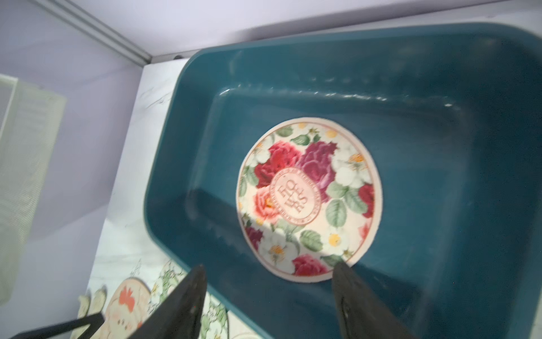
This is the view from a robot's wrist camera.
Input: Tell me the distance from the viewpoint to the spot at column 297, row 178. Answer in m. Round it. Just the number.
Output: 0.23
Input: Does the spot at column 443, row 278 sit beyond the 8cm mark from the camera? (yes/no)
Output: yes
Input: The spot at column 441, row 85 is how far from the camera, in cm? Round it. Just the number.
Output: 17
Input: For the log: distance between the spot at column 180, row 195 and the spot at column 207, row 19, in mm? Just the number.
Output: 277
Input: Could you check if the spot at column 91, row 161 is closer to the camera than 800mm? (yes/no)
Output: yes
